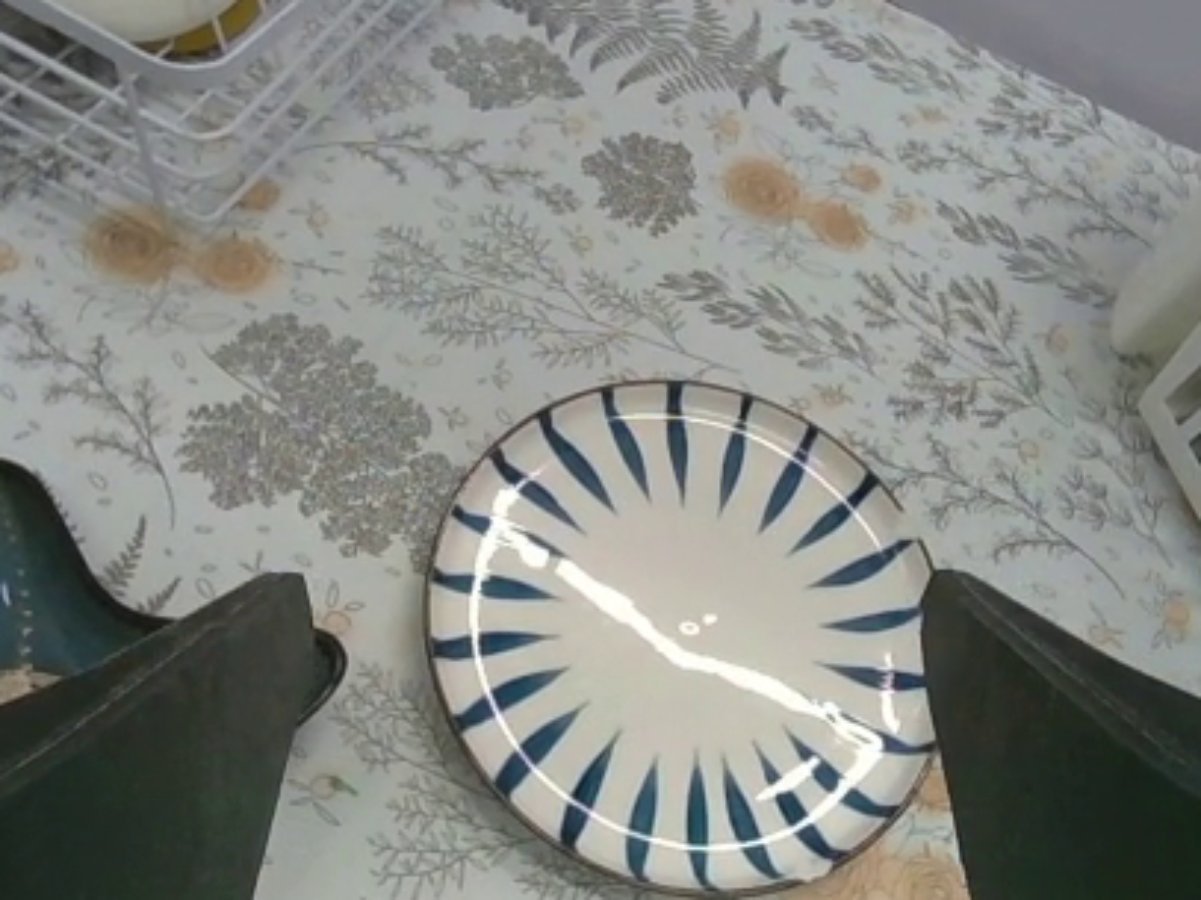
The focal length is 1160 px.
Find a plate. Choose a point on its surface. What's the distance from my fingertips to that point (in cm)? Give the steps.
Where the fingertips would meet: pixel (613, 602), depth ≈ 14.9 cm
Plate: pixel (677, 579), depth ≈ 45.1 cm
Ahead = object depth - fingertip depth = 45.1 - 14.9 = 30.2 cm
Right of the fingertips ≈ 2.2 cm
Down from the fingertips ≈ 3.0 cm
Total distance = √(ahead² + right² + down²) = √(30.2² + 2.2² + 3.0²) = 30.4 cm
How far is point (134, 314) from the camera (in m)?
0.463
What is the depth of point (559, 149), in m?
0.553
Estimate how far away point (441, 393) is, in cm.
47.6
